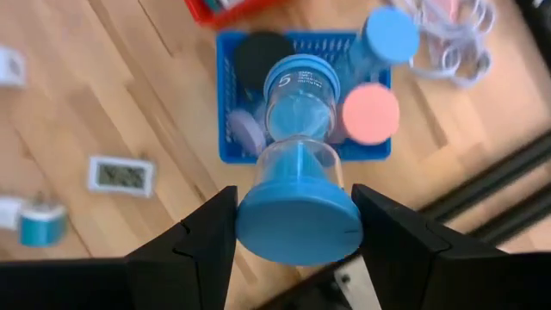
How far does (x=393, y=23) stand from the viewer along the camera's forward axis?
0.670 ft

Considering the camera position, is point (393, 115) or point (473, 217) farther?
point (473, 217)

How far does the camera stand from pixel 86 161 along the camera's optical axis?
0.972 feet

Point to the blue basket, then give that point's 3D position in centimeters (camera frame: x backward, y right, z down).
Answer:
(229, 147), at (-24.8, -3.9, -0.4)

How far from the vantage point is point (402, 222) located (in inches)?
2.82

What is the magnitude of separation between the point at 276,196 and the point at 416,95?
0.286 metres

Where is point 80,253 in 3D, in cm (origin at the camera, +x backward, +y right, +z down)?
(-30.1, -21.1, 11.1)

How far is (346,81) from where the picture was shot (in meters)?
0.245

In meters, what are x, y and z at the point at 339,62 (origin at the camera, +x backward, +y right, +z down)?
(-0.250, 0.059, -0.080)

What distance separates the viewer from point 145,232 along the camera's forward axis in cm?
30.3

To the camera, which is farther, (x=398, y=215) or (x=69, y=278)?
(x=398, y=215)

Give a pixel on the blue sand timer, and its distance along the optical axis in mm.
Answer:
(300,172), 91 mm

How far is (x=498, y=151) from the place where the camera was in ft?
1.036

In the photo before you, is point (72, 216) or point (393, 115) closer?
point (393, 115)

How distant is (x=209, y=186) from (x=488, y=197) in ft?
1.004

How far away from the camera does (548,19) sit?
292 mm

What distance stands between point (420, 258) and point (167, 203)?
11.19 inches

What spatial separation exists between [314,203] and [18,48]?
36.5cm

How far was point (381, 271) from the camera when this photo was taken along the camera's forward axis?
81 millimetres
